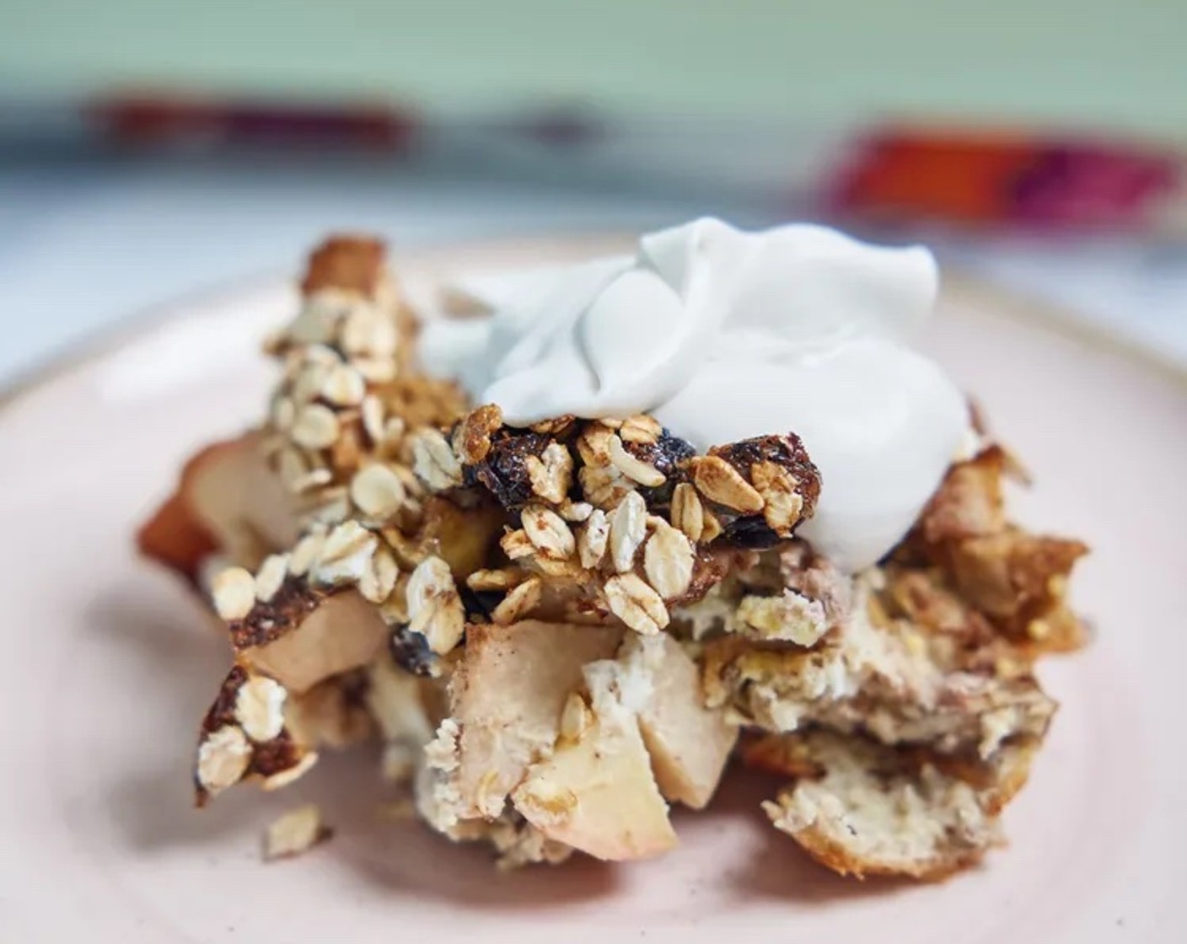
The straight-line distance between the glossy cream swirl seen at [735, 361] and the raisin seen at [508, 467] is 3.2 centimetres.
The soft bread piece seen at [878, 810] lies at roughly 25.7 centimetres from the camera.
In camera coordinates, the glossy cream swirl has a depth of 25.8 centimetres.
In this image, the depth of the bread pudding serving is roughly 23.9 centimetres.
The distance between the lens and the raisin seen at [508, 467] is 24.3 centimetres.
